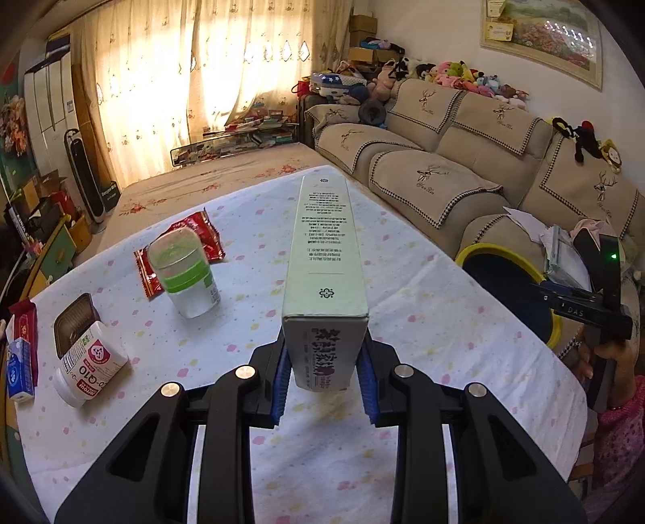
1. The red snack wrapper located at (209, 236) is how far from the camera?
26.6 centimeters.
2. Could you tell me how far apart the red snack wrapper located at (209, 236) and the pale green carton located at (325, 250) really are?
21.8 centimeters.
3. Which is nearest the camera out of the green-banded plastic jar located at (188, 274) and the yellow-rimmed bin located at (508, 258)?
The green-banded plastic jar.
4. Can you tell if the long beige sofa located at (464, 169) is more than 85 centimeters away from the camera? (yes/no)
Yes.
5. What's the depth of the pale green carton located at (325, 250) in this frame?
9.4 centimeters.
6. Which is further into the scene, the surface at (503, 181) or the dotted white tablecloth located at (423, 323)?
The surface at (503, 181).
